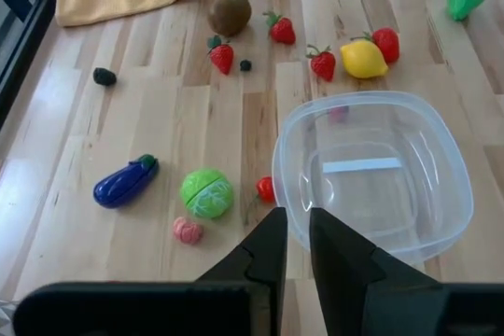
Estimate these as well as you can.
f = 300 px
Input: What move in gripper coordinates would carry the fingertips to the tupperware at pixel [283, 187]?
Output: left by 0.3 cm, down by 7.2 cm, forward by 20.2 cm
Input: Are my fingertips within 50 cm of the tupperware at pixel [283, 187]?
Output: yes
